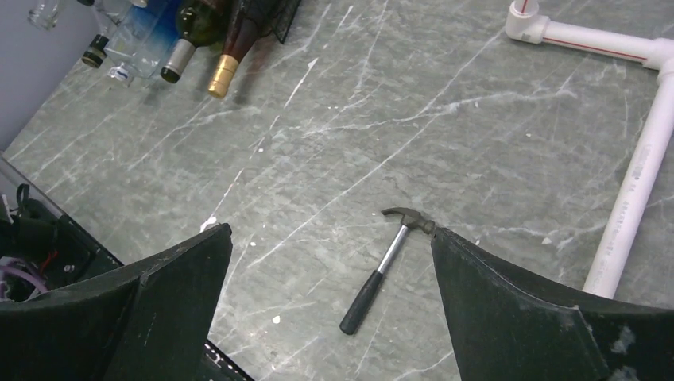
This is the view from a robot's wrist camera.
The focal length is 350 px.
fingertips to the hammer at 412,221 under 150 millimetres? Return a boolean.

False

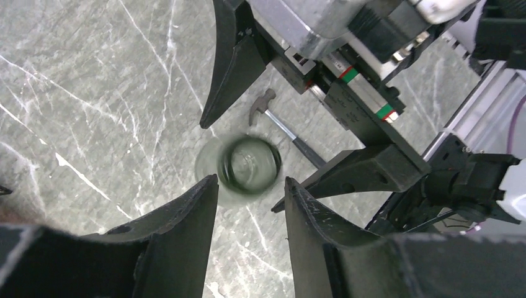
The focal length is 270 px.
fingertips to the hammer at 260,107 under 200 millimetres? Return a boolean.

False

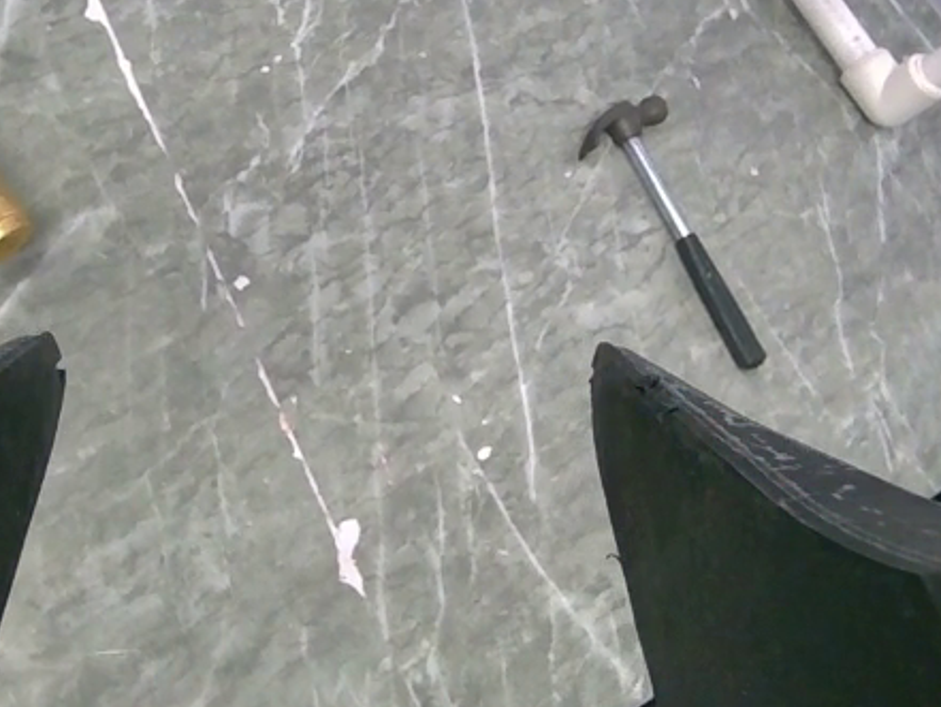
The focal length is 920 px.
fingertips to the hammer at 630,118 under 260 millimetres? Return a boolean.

False

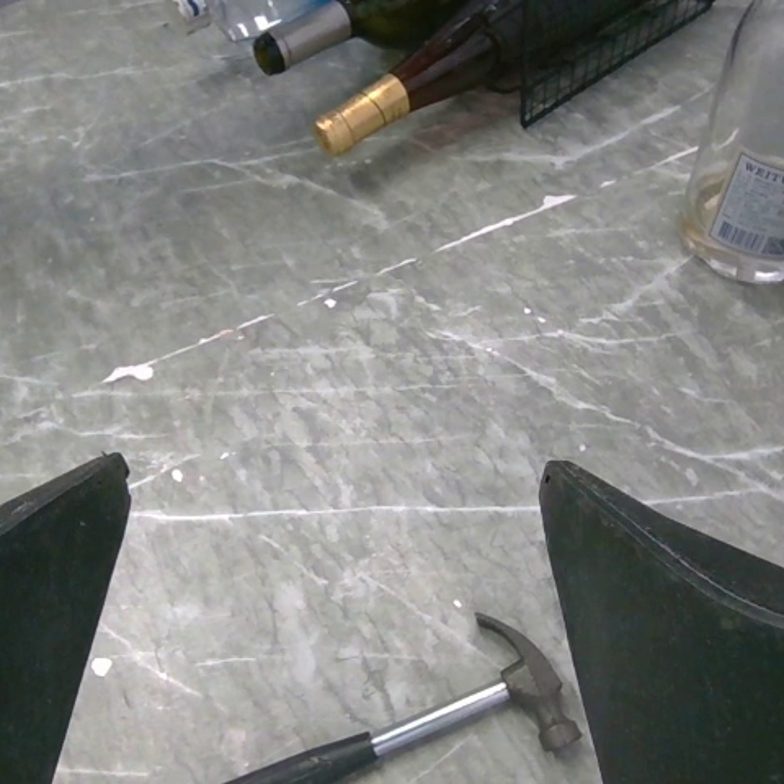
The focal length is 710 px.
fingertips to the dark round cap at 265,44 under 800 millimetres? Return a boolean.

True

